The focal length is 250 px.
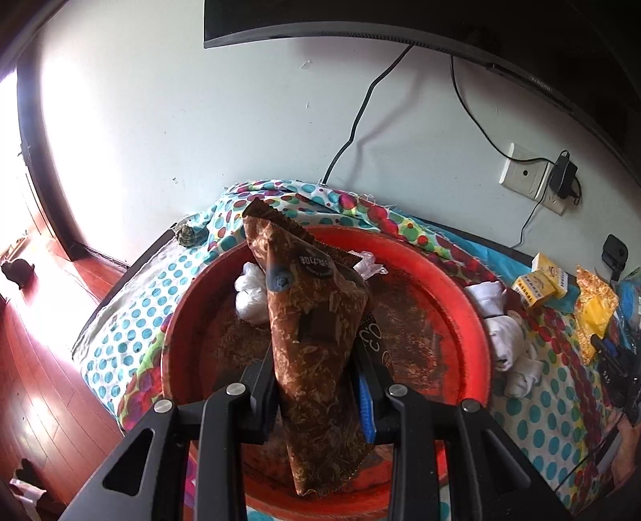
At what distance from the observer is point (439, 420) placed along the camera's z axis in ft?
0.203

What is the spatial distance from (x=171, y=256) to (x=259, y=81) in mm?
452

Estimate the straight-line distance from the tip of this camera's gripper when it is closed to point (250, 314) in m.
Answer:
0.127

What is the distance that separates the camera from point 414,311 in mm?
279

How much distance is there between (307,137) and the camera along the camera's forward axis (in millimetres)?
396

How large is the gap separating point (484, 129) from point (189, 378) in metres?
0.527

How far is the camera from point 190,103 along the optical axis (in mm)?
385

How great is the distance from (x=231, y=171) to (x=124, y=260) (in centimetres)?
95.9

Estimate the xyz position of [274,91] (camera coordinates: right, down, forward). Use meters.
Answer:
(-0.076, -0.331, 0.345)

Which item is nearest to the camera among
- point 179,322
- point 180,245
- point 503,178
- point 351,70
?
point 179,322

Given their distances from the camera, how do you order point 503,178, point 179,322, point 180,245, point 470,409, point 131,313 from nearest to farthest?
point 470,409 → point 179,322 → point 503,178 → point 131,313 → point 180,245

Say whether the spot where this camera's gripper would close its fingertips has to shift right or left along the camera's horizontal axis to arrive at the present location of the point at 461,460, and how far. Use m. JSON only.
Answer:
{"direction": "right", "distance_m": 0.040}

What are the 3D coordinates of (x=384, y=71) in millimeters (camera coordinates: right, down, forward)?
(107, -323, 274)

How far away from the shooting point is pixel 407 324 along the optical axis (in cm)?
26.5

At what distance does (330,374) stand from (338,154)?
40.3cm

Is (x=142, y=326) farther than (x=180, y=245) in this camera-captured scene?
No

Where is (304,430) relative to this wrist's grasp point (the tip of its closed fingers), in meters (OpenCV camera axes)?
(-0.004, 0.023, -0.051)

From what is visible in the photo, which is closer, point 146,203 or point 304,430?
point 304,430

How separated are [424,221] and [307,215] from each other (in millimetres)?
228

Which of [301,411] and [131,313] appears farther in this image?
[131,313]

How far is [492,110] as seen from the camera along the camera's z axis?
0.250 meters

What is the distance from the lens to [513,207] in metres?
0.344

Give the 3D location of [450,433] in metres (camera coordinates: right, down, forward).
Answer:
(0.043, 0.050, 0.058)

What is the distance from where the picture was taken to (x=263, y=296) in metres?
0.240

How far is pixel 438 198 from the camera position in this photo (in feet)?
1.304

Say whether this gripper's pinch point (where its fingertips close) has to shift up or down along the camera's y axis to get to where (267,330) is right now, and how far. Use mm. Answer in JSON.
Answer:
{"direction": "down", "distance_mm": 22}

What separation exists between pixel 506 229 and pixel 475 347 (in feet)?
1.027
